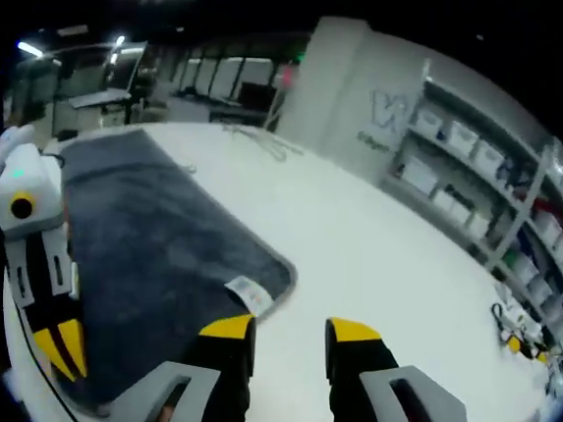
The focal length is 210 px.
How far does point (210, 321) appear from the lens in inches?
6.91

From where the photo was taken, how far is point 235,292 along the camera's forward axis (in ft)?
0.711

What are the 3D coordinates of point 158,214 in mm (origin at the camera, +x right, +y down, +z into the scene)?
(-190, 3, 282)

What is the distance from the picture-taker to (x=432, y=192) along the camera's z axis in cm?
182.1

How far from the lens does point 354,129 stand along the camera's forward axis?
246.8 cm

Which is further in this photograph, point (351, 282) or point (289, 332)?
point (351, 282)

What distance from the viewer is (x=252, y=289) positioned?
223 millimetres

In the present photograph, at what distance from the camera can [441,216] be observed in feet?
5.452

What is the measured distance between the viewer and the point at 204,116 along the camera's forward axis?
7.130 ft

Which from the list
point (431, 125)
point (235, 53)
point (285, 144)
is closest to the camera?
point (285, 144)

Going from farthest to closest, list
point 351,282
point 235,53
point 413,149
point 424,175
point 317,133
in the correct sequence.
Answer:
point 235,53 > point 317,133 > point 413,149 > point 424,175 > point 351,282

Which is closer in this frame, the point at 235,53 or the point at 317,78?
the point at 317,78

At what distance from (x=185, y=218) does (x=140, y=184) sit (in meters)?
0.143

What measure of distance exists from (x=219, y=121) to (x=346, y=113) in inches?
63.82

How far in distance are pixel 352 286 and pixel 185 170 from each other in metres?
0.417

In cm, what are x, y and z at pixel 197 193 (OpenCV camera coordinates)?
(-15.8, -3.4, 36.8)

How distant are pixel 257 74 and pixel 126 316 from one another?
458.3 centimetres

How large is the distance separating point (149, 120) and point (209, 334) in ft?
12.999

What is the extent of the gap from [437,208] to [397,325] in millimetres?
2033

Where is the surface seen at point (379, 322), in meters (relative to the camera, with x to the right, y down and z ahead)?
(0.138, 0.154, 0.237)

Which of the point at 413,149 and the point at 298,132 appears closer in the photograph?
the point at 413,149

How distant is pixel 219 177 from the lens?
1.525 feet

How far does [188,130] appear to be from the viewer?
0.768 m
